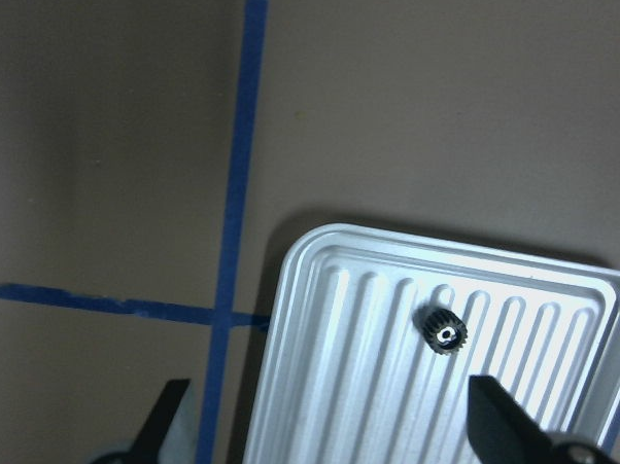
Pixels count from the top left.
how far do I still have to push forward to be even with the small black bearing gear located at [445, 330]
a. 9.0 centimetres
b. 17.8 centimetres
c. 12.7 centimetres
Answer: a
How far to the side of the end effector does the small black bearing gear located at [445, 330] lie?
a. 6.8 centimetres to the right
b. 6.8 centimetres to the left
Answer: a
